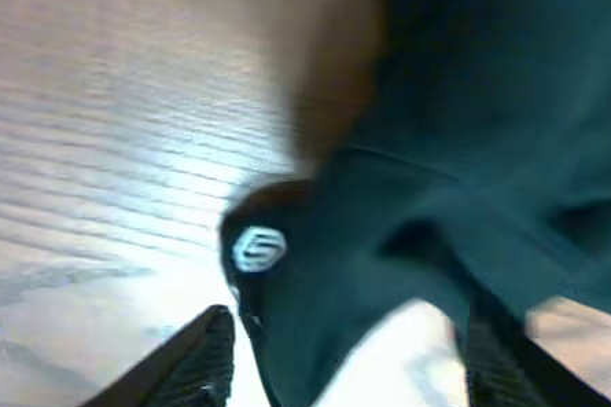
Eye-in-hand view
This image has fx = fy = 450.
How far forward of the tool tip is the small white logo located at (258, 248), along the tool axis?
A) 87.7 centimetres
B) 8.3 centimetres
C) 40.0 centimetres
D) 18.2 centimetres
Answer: B
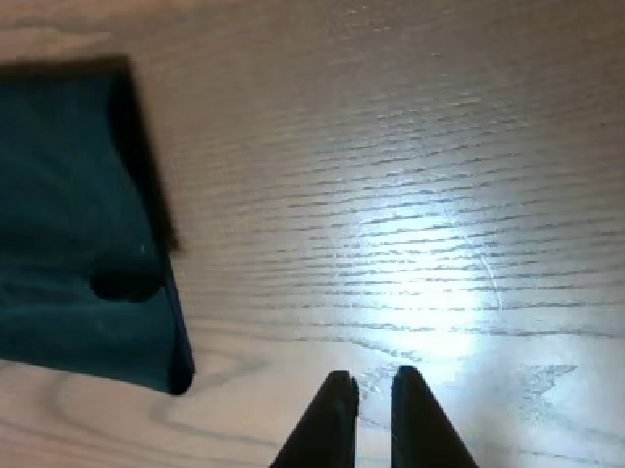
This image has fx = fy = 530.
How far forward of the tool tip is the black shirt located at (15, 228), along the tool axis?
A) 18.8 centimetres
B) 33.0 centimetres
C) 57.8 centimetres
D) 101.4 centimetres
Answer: A
